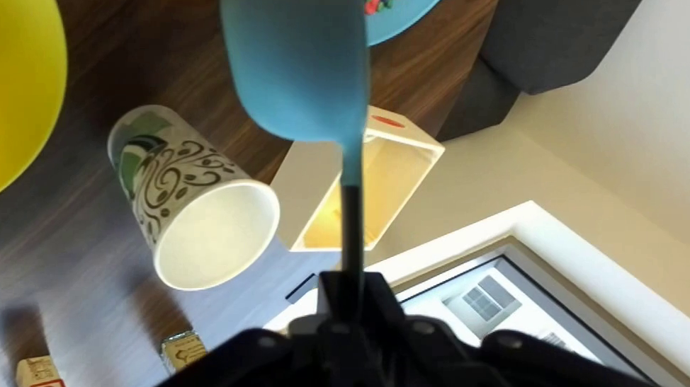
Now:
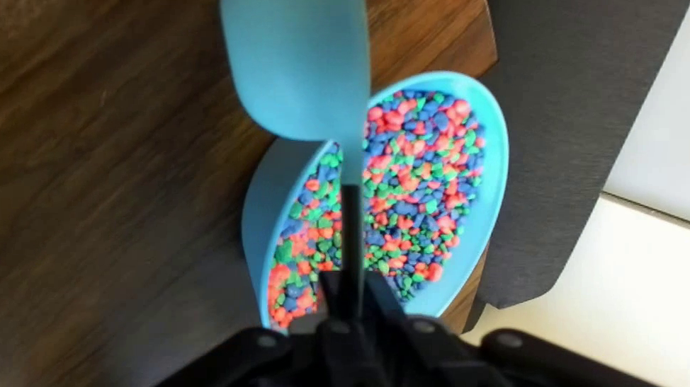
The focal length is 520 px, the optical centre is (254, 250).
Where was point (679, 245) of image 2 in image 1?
out of view
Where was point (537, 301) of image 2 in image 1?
[575, 87]
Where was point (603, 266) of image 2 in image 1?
[655, 47]
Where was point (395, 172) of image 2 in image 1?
out of view
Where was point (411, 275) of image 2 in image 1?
out of view
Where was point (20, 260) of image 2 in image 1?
out of view
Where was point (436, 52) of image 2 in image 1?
out of view
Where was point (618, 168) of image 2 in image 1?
out of view
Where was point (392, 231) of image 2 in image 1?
out of view
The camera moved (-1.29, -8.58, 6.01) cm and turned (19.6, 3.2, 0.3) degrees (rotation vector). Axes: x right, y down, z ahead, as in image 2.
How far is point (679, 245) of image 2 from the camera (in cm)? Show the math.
In image 1: out of view, so can't triangulate
Depth by eye: about 133.9 cm
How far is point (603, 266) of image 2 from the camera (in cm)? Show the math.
In image 1: (655, 47)
Lens distortion: small
Corrected for the turn = (655, 47) rotated by (-19.6, -3.2, -0.3) degrees = (586, 236)
Disparity in y = 236 - 266 = -30 px
Pixels from centre = 236 - 250 = -14 px
Depth = (focal length * move down - pixels from centre * move ahead) / disparity = (520 * (-8.58) - (-14) * 6.01) / (-30) = (-4461.6 - (-84.14)) / (-30) = -4377.46 / (-30) = 145.9 cm
